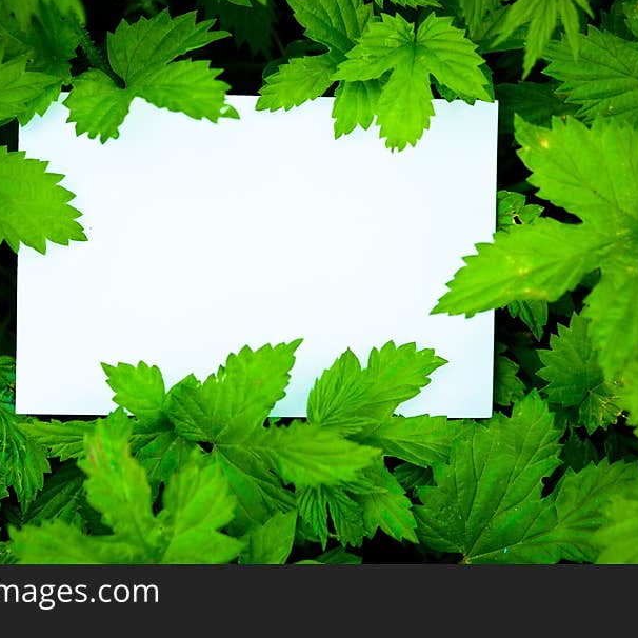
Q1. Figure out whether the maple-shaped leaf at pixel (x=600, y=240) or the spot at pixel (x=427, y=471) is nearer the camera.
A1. Going with the maple-shaped leaf at pixel (x=600, y=240).

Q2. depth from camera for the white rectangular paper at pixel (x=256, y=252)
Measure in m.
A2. Looks like 0.562 metres.

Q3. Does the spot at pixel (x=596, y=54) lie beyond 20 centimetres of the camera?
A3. yes

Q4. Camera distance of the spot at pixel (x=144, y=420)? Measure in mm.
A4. 536 millimetres, roughly.

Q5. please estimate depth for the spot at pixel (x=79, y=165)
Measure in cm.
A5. Looks like 55.8 centimetres.

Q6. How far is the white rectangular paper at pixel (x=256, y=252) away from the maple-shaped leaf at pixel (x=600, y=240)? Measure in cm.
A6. The distance is about 14.9 centimetres.

